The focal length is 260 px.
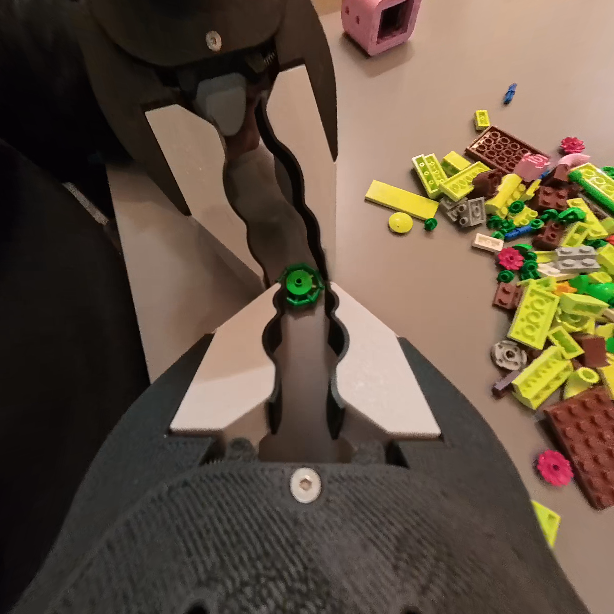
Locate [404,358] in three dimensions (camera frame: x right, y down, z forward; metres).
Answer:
(0.032, 0.017, 0.084)

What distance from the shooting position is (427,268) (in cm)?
16.5

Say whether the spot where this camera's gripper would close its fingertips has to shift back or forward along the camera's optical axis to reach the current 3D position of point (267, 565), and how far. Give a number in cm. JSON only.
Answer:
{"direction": "back", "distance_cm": 11.2}

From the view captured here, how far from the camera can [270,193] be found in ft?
0.621

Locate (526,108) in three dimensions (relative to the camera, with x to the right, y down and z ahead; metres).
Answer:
(0.172, -0.156, 0.202)

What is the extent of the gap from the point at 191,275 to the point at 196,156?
0.263 ft

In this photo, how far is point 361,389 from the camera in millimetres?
74

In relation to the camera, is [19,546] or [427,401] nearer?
[427,401]

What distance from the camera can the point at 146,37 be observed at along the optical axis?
93 millimetres

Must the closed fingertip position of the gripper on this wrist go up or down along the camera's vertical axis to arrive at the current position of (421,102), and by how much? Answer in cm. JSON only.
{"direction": "up", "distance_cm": 15.2}

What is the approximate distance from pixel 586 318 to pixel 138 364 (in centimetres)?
26.0

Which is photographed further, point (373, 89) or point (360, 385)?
point (373, 89)

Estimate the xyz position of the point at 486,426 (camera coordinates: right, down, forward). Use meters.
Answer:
(0.045, 0.030, 0.064)

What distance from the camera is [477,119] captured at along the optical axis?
19.4 centimetres

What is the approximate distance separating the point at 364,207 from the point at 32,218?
0.722 feet

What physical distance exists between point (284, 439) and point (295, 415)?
1.4 cm

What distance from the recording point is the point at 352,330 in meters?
0.096

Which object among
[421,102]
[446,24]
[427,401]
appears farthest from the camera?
[446,24]

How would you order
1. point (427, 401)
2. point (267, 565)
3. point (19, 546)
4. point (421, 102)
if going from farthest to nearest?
point (421, 102)
point (19, 546)
point (427, 401)
point (267, 565)

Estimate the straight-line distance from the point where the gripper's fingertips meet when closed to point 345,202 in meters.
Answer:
0.073

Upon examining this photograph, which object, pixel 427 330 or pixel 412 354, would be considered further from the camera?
pixel 427 330

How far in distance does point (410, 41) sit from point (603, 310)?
269mm

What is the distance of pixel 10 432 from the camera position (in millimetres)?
122

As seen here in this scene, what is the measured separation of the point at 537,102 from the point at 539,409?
9.20 inches

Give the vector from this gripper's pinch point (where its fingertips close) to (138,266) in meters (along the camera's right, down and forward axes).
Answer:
(-0.114, -0.013, 0.022)

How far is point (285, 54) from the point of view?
0.110 m

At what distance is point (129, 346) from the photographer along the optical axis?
6.45 inches
